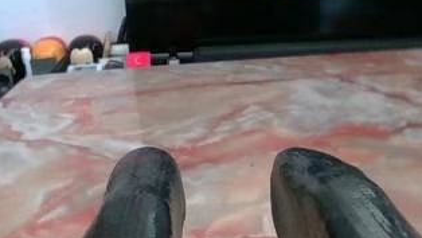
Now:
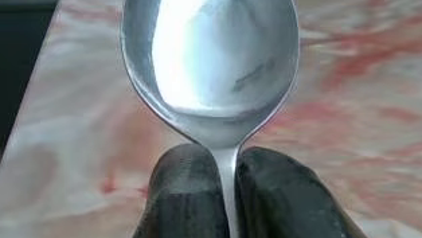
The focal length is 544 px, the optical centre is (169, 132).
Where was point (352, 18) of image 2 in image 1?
[194, 132]
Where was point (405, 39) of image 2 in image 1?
[221, 151]
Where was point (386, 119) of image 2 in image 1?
hidden
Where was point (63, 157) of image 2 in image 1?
out of view
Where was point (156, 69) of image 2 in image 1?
out of view
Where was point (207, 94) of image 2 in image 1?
out of view
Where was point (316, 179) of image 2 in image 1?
on the gripper
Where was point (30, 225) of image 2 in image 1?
out of view
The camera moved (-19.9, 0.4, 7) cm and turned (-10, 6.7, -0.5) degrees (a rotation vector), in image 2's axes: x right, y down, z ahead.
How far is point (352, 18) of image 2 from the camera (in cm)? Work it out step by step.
In image 1: (194, 132)
Lens distortion: small
Without the rotation = (194, 132) rotated by (10, -6.7, 0.5) degrees = (130, 36)
Shift in x = 130 − 352 = -222 px
Pixels from centre = 130 − 169 = -39 px
Depth = (focal length × move right − pixels from centre × move ahead) ÷ shift = (544 × (-19.9) − (-39) × 7) ÷ (-222) = (-10825.6 − (-273)) ÷ (-222) = -10552.6 ÷ (-222) = 47.5 cm
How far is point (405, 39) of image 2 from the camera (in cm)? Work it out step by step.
In image 1: (221, 151)
Lens distortion: small
Without the rotation = (221, 151) rotated by (10, -6.7, 0.5) degrees = (157, 56)
Shift in x = 157 − 405 = -248 px
Pixels from centre = 157 − 169 = -12 px
Depth = (focal length × move right − pixels from centre × move ahead) ÷ shift = (544 × (-19.9) − (-12) × 7) ÷ (-248) = (-10825.6 − (-84)) ÷ (-248) = -10741.6 ÷ (-248) = 43.3 cm
